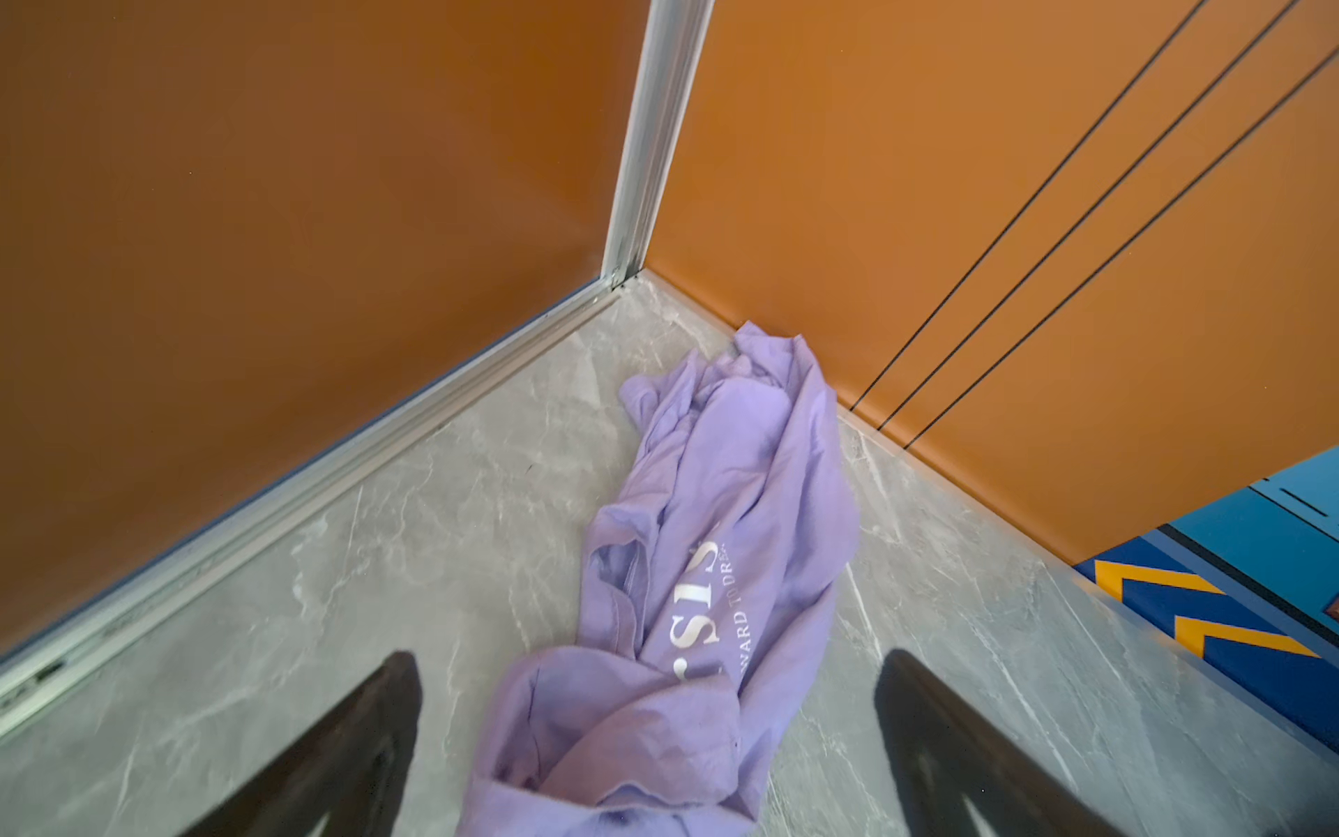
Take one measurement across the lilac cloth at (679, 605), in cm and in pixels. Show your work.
True span ≈ 17.8 cm
Edge pixels: (583, 567), (819, 662)
Apparent span = √((819 − 583)² + (662 − 567)²) = 254 px
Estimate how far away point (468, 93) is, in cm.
32.0
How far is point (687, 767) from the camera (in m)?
0.263
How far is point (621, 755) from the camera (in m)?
0.246
